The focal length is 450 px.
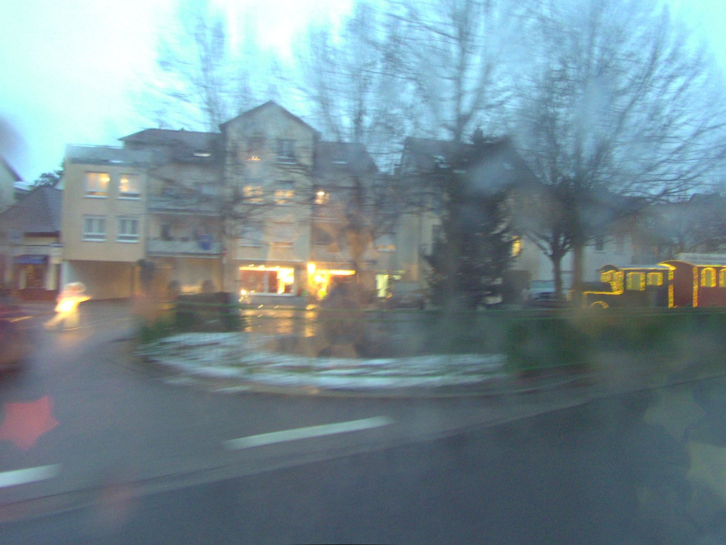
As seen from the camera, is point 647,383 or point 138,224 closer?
point 647,383

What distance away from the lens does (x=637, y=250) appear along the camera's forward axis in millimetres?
47646

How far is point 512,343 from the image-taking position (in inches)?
266

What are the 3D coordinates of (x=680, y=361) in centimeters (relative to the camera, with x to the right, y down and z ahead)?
(569, 154, 828)

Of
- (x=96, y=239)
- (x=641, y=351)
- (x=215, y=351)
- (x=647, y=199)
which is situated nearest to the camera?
(x=215, y=351)

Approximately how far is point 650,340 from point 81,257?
30.6 metres

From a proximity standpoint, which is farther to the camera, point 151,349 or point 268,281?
point 268,281

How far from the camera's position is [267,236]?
29603 millimetres

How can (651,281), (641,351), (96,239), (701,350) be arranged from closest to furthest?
(641,351), (701,350), (651,281), (96,239)

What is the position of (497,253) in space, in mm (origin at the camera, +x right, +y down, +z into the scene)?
(5335, -721, 18023)

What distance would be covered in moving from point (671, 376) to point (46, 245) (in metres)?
32.4

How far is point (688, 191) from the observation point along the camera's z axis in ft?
37.3

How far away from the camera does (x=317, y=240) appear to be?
108 ft

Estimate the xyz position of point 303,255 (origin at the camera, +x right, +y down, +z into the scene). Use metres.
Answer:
(-4.04, -1.13, 29.93)

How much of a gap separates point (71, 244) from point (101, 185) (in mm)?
4126

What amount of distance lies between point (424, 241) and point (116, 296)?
2327cm

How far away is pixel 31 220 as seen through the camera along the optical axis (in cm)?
2708

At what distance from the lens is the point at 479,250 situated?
1807cm

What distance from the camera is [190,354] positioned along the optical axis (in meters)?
7.28

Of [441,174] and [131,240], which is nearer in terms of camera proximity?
[441,174]

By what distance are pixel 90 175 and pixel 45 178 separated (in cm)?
257

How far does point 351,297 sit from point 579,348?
4.22 m

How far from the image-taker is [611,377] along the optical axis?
7.16 m
